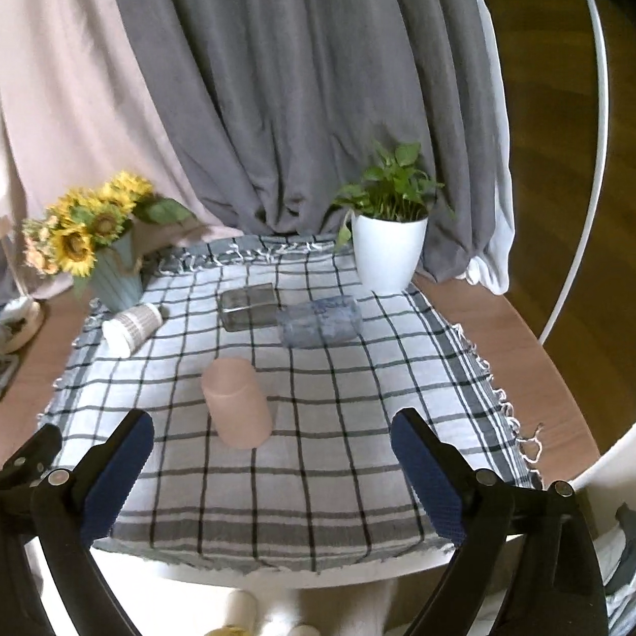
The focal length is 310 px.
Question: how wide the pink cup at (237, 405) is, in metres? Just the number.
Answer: 0.063

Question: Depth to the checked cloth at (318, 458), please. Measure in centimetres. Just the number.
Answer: 34.2

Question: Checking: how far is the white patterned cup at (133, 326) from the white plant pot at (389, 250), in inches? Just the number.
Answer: 17.8

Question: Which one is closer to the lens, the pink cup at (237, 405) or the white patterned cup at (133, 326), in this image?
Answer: pink cup

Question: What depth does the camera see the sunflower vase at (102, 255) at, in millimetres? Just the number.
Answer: 511

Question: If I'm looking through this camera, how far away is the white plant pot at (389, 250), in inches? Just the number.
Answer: 19.4

